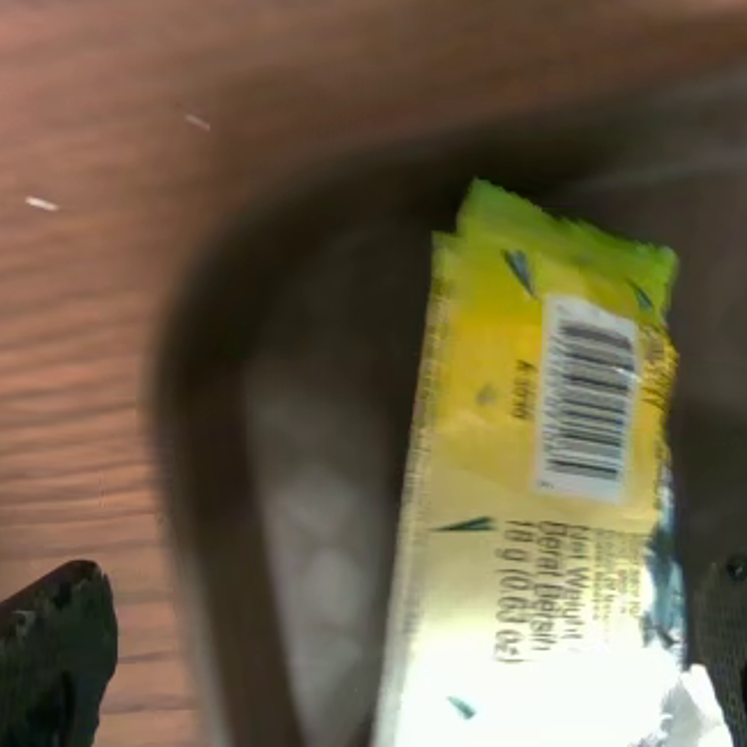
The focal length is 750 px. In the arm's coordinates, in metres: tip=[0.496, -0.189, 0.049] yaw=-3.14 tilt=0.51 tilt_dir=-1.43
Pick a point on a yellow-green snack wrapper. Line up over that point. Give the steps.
Yellow-green snack wrapper: at (536, 607)
Where the gripper would land: (404, 553)
Gap right in the image ≈ 0.020 m
Gap up in the image ≈ -0.008 m
Image right, in the arm's axes = (cos(yaw), sin(yaw)) = (cos(-3.14), sin(-3.14)) = (-1.000, -0.002)
Image up, in the arm's axes = (-sin(yaw), cos(yaw)) = (0.002, -1.000)
Move = gap right × image right + gap up × image up = 0.020 × (-1.000, -0.002) + (-0.008) × (0.002, -1.000) = (-0.020, 0.008) m
New position = tip + move = (0.496, -0.189) + (-0.020, 0.008) = (0.476, -0.181) m
Length of the move = √((-0.020)² + 0.008²) = 0.022 m
Lined up before the move (within 0.02 m)? 0.022 ≥ 0.02, so no
